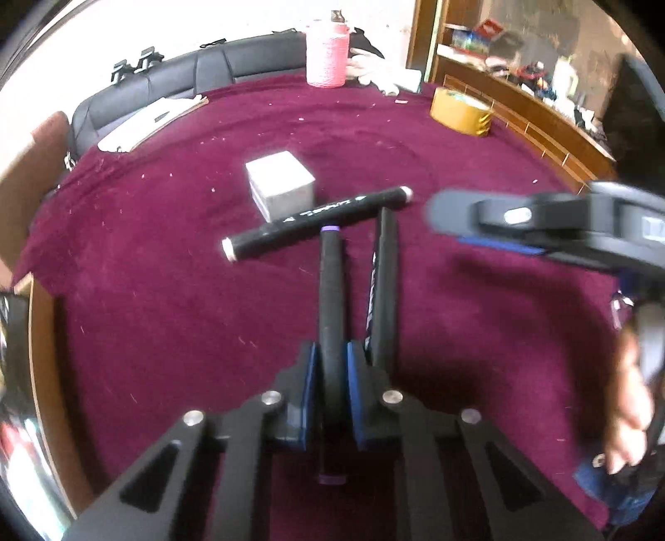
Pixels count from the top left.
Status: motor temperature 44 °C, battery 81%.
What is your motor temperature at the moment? 44 °C
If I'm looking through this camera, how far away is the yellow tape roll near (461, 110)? Its depth is about 295mm.
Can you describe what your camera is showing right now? My gripper is reaching over a table covered in a maroon cloth, with dark markers, a small white box, a yellow roll of tape and a pink bottle on it, while another gripper is visible on the right.
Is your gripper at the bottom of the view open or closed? Nearly closed, around a dark marker
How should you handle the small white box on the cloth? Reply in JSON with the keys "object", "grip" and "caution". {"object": "small white box", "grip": "hold it gently by two opposite sides", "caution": "avoid squeezing hard enough to dent it, and don't knock the marker beside it"}
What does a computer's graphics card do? It processes and produces the images that are shown on the screen.
